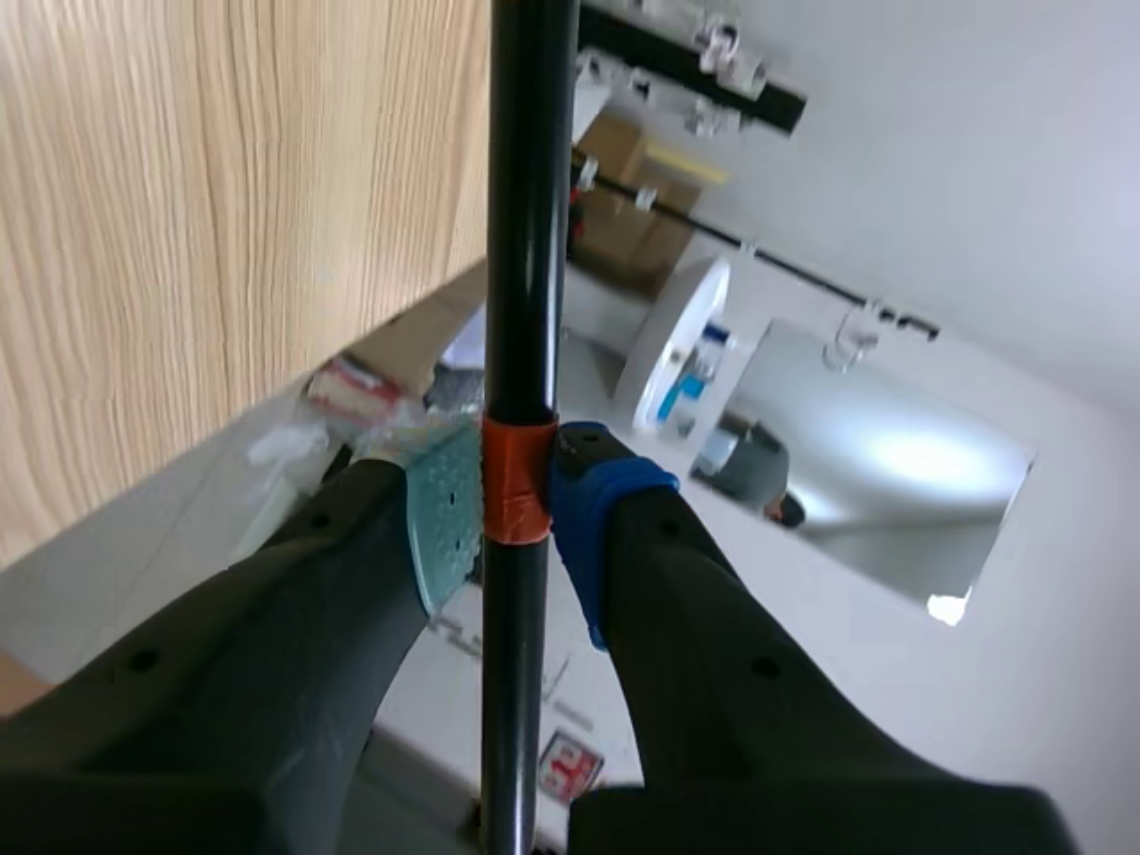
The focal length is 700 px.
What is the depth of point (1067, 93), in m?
1.281
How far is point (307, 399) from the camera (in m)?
1.779
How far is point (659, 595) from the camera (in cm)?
7.8
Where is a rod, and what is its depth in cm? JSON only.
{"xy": [528, 232], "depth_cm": 10.2}
